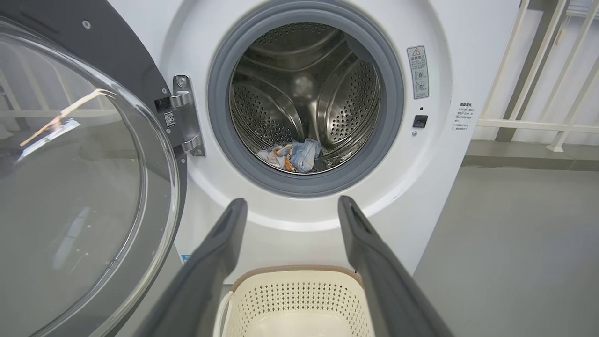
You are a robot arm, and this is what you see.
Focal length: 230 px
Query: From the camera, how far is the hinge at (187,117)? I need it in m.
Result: 0.359 m
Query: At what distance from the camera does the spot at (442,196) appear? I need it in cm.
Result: 44.3 cm
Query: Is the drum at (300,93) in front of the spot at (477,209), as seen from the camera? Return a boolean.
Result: true
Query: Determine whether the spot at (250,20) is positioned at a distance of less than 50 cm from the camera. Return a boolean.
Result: true
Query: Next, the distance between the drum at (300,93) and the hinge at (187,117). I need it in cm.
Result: 41.0 cm
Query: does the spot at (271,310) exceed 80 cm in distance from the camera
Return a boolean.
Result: false
